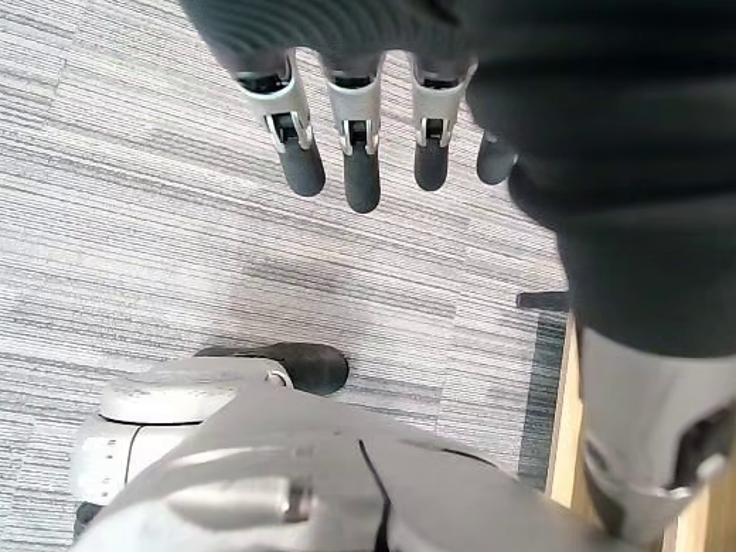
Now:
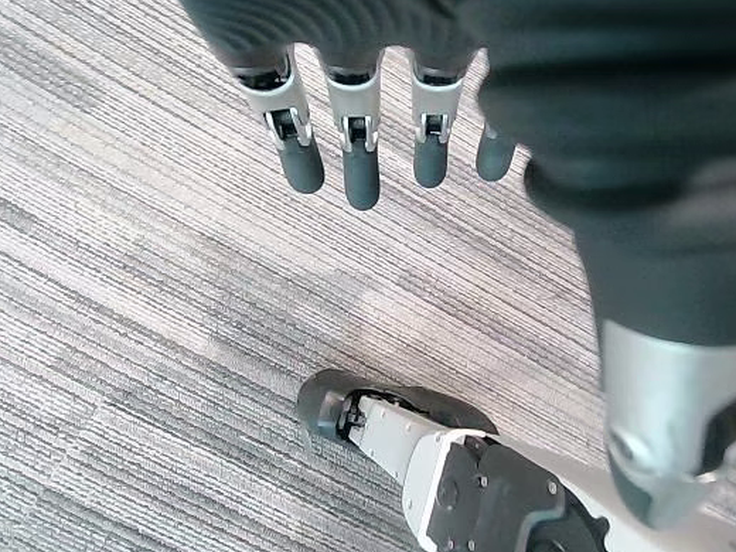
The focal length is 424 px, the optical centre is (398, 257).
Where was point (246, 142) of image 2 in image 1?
[81, 194]
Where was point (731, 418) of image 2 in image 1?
on the gripper
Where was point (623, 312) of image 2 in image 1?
on the gripper
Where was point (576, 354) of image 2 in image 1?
[395, 287]
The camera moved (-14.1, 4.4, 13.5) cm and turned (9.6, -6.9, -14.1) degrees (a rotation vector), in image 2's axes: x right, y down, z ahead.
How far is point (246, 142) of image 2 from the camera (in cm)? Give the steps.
Same point in image 1: (81, 194)
Lens distortion: small
Corrected for the turn = (81, 194) rotated by (-9.6, 6.9, 14.1) degrees = (174, 205)
Disparity in x = 174 - 246 = -72 px
Pixels from centre = 174 - 398 = -224 px
Depth = (focal length * move right - pixels from centre * move ahead) / disparity = (424 * (-14.1) - (-224) * 13.5) / (-72) = (-5978.4 - (-3024)) / (-72) = -2954.4 / (-72) = 41.0 cm
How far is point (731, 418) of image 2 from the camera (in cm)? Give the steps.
Same point in image 1: it moves with the camera, so can't triangulate
Depth by eye: about 5.4 cm
